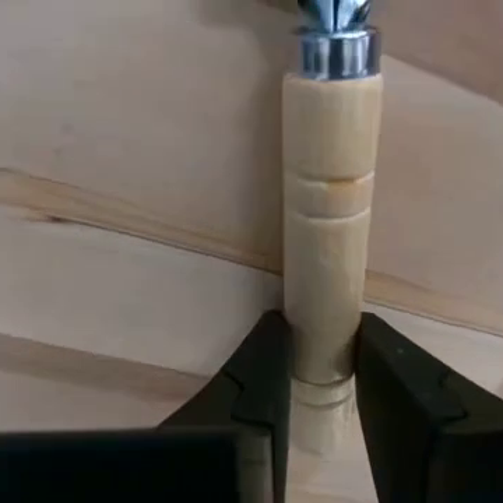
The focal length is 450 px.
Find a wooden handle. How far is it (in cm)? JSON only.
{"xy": [333, 106], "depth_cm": 7.5}
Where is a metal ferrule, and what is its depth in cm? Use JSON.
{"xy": [338, 53], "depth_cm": 7.2}
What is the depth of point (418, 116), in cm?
8.9
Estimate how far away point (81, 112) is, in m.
0.09
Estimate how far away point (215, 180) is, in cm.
9.4
